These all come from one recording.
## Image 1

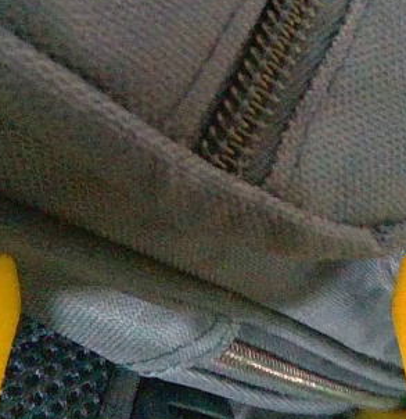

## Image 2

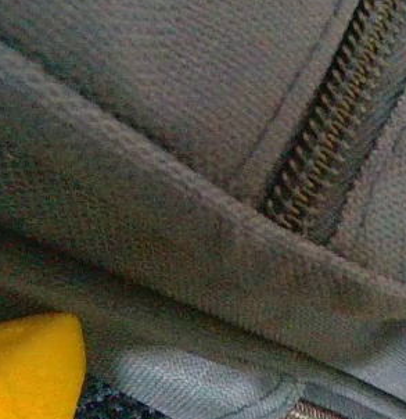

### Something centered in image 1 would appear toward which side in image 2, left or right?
Right

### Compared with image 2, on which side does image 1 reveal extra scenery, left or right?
Right

